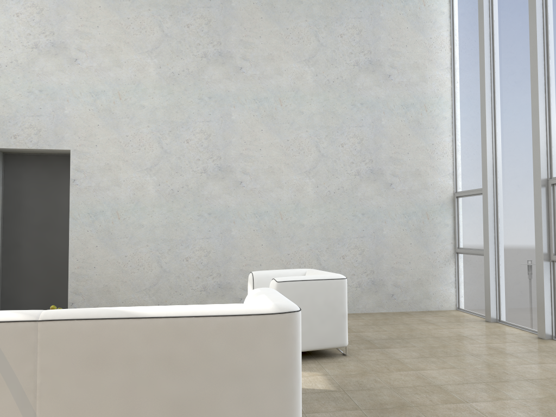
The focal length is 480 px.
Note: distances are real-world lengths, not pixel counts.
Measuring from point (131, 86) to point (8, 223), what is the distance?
2326mm

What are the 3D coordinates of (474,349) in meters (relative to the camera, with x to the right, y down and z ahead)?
(1.81, 1.30, 4.44)

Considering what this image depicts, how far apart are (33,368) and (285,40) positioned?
17.2 feet

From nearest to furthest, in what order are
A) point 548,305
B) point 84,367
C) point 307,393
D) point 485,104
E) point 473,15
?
point 84,367, point 307,393, point 548,305, point 485,104, point 473,15

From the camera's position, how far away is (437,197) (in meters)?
6.66

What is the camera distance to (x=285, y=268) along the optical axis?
6271 millimetres

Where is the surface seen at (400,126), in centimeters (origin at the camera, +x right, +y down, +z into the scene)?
(168, -113, 662)

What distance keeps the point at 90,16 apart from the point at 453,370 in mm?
5687

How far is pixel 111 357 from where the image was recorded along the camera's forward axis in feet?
7.67

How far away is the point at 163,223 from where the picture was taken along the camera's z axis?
6.04 metres

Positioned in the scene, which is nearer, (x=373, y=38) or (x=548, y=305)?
(x=548, y=305)

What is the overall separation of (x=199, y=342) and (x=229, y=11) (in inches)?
200

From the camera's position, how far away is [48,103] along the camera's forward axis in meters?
5.89

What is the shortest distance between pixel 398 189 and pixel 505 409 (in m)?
3.92

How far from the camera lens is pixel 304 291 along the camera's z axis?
406cm

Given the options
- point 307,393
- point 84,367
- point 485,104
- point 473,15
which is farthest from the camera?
point 473,15

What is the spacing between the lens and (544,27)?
4.96m

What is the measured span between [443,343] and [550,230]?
1589 mm

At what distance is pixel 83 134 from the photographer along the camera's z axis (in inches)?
234

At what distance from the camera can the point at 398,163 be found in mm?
6591

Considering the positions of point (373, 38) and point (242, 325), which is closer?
point (242, 325)

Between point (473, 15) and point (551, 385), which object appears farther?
point (473, 15)

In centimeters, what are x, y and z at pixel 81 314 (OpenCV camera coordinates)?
(-96, 52, 235)
